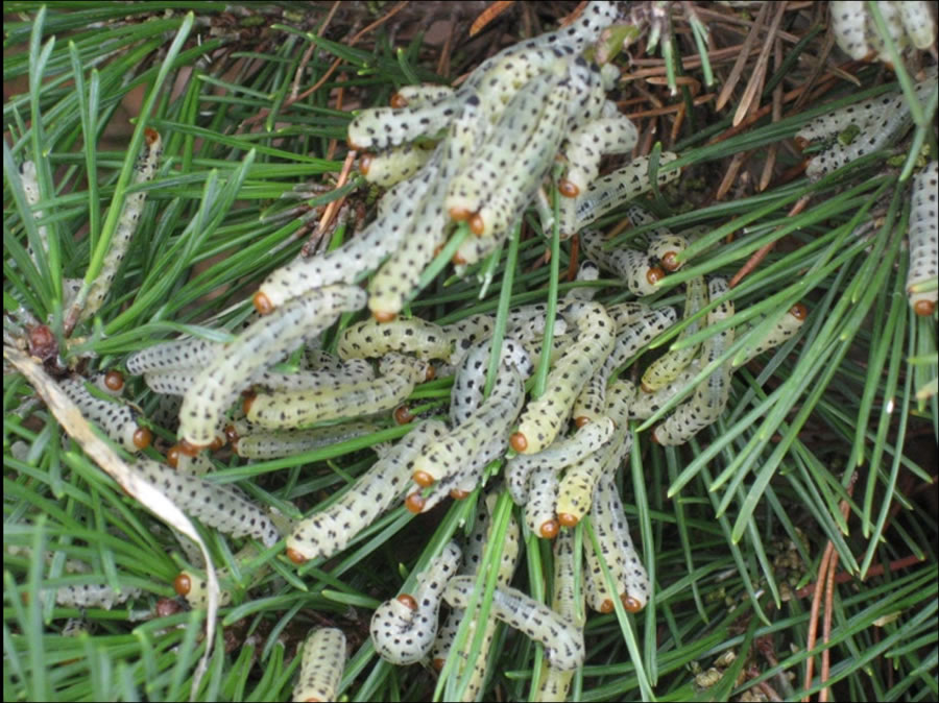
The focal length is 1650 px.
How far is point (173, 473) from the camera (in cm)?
17.0
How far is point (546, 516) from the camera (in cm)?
17.1
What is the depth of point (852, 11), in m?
0.159
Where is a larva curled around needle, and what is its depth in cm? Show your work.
Pixel: (125, 223)
Edge pixels: (88, 317), (159, 134)
Apparent span = √((159 − 88)² + (317 − 134)²) = 196 px
Actual span ≈ 2.2 cm
Depth = focal length × actual span / apparent span = 1650 × 2.2 / 196 = 18.5 cm
